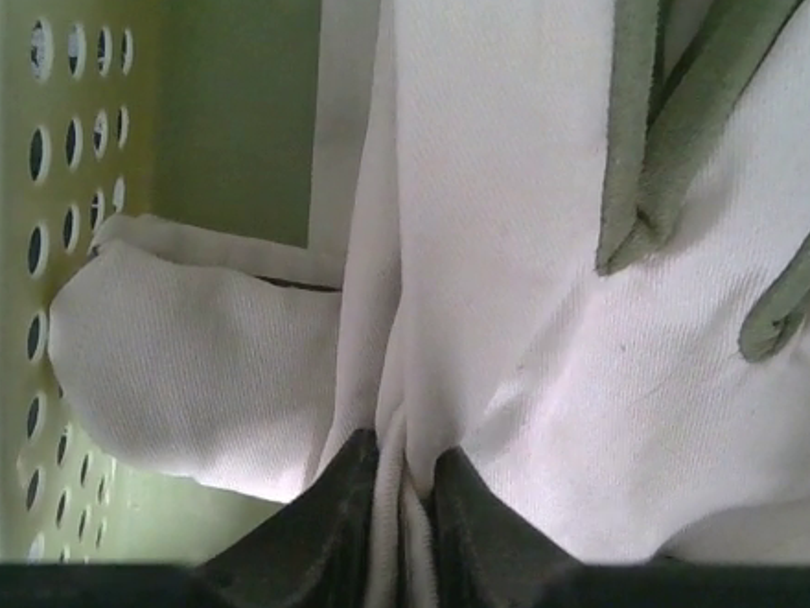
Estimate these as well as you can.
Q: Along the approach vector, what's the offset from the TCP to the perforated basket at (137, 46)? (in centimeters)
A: 5.8
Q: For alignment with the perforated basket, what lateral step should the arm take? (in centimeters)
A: 5.4 to the left
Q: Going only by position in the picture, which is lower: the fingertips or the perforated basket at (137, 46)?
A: the fingertips
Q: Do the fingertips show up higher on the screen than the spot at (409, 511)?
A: yes
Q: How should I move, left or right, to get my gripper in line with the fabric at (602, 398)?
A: right
